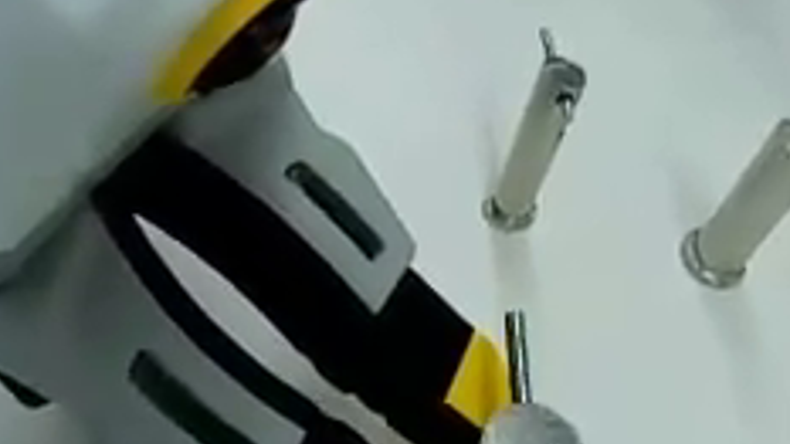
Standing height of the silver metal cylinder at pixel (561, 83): 6.3cm
